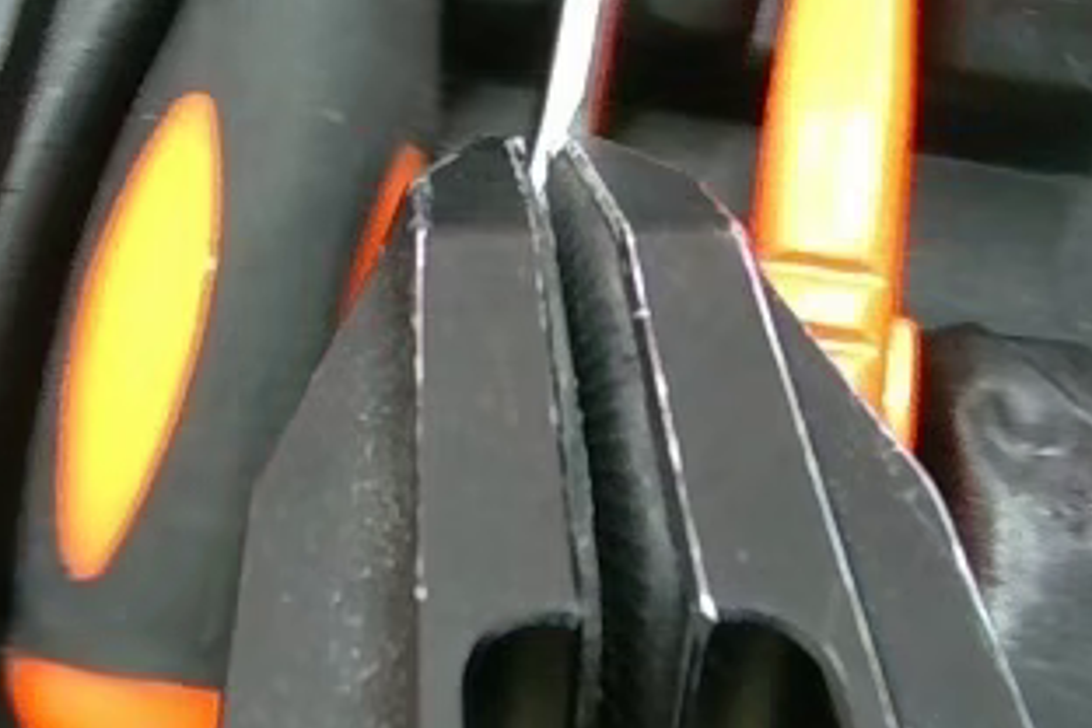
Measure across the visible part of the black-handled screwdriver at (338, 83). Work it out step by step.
Real size ≈ 2.1 cm
Edges: (166, 36), (433, 110)
Size in pixels = sqrt((433 - 166)^2 + (110 - 36)^2) = 277 px
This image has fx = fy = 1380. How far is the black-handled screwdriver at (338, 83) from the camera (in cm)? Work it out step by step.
Distance = focal length * real size / size in pixels = 1380 * 2.1 / 277 = 10.5 cm
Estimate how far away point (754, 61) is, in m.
0.118
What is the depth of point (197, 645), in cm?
8.6
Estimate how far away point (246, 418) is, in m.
0.090
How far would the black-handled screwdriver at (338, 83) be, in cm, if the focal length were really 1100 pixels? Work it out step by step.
Distance = focal length * real size / size in pixels = 1100 * 2.1 / 277 = 8.3 cm
